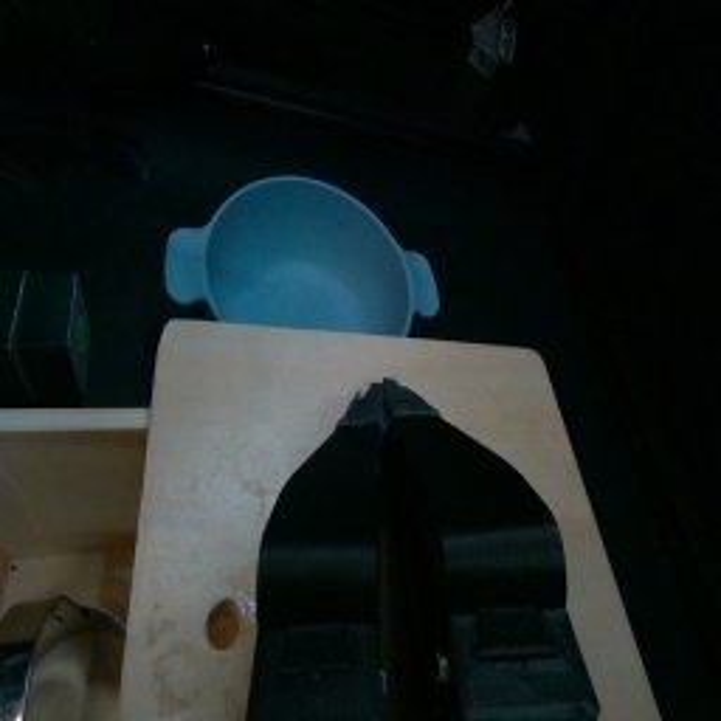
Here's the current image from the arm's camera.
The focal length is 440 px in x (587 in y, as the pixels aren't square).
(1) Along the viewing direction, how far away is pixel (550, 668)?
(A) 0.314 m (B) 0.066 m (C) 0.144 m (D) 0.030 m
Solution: B
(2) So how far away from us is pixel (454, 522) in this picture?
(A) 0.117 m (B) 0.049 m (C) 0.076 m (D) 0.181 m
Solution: C
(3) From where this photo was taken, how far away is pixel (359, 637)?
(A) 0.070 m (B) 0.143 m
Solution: A
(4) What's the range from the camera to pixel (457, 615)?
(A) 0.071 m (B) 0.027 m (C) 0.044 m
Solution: A
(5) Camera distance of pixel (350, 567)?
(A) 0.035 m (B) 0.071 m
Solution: B
